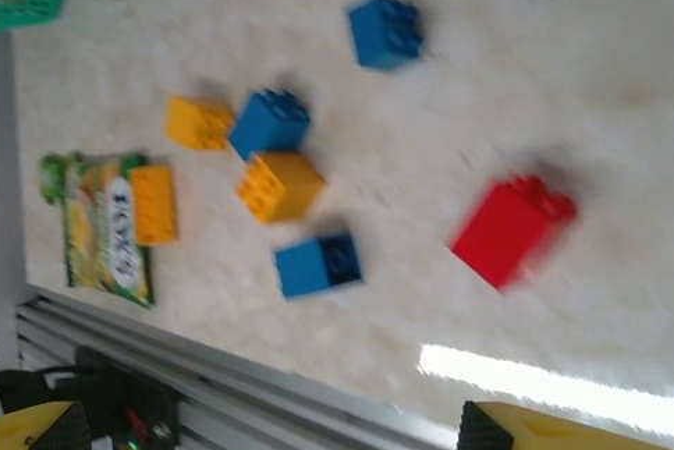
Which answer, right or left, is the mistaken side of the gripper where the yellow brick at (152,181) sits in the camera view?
right
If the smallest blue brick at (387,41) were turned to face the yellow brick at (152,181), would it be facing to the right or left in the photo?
left
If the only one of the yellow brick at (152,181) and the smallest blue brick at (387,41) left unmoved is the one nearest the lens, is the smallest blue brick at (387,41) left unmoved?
yes
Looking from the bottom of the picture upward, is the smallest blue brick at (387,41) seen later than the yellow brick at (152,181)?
yes
